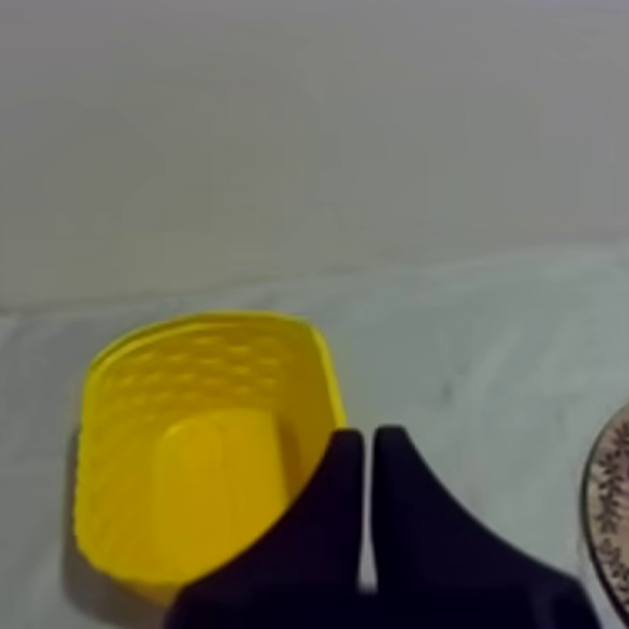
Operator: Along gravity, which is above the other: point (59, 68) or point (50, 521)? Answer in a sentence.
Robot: It's point (59, 68).
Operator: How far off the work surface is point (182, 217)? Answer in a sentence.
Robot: Its height is 0.091 metres.
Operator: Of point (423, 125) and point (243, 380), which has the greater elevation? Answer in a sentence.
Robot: It's point (423, 125).
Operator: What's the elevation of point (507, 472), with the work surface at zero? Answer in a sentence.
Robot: Its height is 0.000 metres.
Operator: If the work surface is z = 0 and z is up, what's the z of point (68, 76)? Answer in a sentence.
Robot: It's 0.266 metres up.
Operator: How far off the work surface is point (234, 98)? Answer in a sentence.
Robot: It's 0.215 metres up.
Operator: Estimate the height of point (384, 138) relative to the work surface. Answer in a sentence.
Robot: Its height is 0.156 metres.
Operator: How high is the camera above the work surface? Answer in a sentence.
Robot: The camera is at 0.469 metres.
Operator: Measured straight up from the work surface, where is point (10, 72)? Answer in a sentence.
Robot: It's 0.283 metres up.
